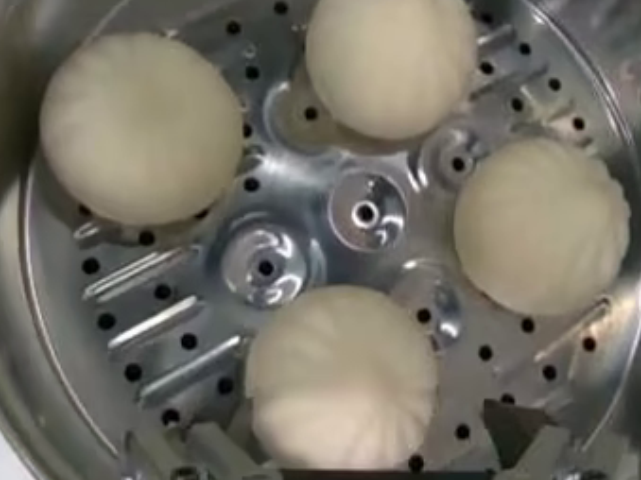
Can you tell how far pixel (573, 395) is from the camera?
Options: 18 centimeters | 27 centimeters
27 centimeters
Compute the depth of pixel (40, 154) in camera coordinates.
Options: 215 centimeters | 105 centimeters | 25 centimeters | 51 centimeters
25 centimeters
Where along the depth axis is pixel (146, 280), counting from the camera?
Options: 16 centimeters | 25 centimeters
25 centimeters
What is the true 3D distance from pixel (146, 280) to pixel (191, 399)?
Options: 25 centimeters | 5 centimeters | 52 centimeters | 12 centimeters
5 centimeters
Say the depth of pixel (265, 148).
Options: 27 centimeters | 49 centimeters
27 centimeters
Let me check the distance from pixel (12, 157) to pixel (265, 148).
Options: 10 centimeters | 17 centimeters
10 centimeters
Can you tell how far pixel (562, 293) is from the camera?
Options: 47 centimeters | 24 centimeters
24 centimeters
